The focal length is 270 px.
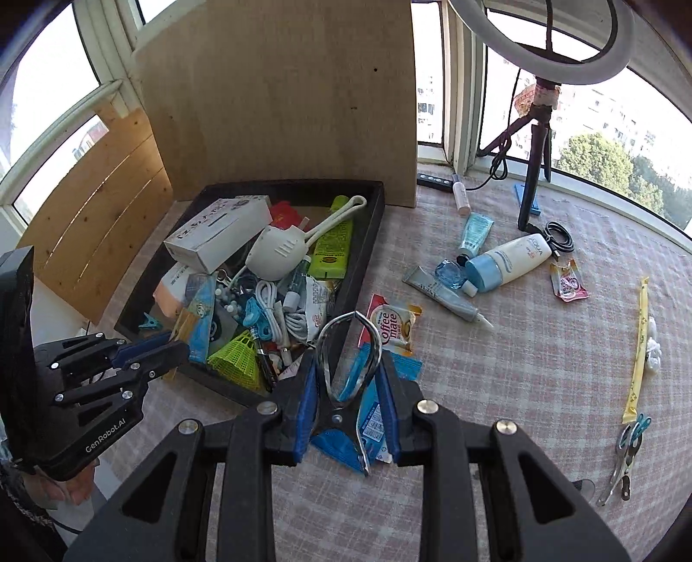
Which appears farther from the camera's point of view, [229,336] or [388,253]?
[388,253]

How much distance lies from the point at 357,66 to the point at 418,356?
13.99 inches

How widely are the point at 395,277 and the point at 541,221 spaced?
0.271 meters

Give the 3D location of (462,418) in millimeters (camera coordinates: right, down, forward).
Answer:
(114, 129, 221)

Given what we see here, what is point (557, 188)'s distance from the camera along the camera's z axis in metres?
0.360

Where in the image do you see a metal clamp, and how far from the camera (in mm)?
(346, 368), 267 mm

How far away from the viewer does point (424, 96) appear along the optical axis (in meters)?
0.371

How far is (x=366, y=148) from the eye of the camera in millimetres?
332

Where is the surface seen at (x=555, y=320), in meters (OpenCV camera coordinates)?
(0.258, 0.041, 0.251)

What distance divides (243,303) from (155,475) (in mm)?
251

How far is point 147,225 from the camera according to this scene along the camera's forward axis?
1.537 ft

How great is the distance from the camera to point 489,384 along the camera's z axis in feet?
0.766

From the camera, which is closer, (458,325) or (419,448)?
(419,448)

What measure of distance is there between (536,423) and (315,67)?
1.636 feet

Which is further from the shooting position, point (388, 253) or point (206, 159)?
point (206, 159)

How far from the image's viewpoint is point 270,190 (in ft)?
1.330

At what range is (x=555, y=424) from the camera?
19.0 centimetres

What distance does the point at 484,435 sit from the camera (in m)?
0.064
